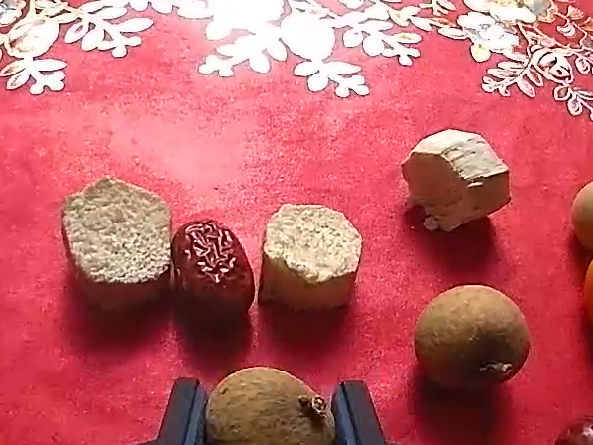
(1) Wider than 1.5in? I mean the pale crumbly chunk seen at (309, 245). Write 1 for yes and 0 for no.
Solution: 0
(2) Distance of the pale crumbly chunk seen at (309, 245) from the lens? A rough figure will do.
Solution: 0.15m
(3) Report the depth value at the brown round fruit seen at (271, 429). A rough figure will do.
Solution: 0.11m
